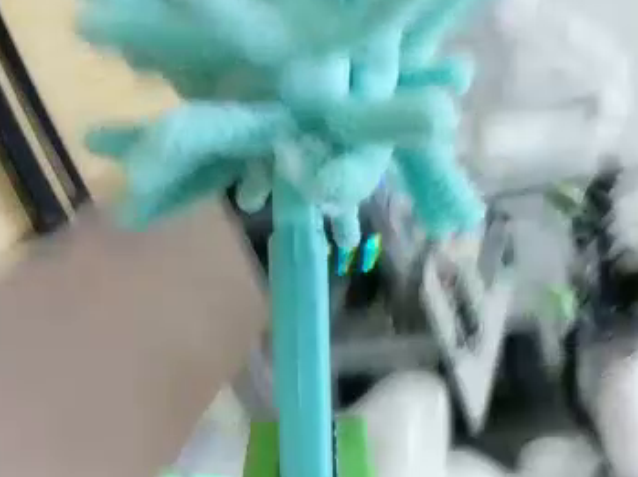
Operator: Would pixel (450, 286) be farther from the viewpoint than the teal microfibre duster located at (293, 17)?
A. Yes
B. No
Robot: A. Yes
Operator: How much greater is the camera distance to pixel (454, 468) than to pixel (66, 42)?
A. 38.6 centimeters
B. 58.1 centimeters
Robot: B. 58.1 centimeters
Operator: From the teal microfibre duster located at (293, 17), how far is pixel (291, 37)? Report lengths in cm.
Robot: 0.3 centimeters
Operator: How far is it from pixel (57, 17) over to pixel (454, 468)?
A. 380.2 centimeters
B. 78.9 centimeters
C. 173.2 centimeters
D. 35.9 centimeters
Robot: B. 78.9 centimeters
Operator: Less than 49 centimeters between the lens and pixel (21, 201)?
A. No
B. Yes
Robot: B. Yes
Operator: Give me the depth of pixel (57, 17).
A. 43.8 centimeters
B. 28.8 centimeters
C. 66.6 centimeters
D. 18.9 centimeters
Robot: B. 28.8 centimeters
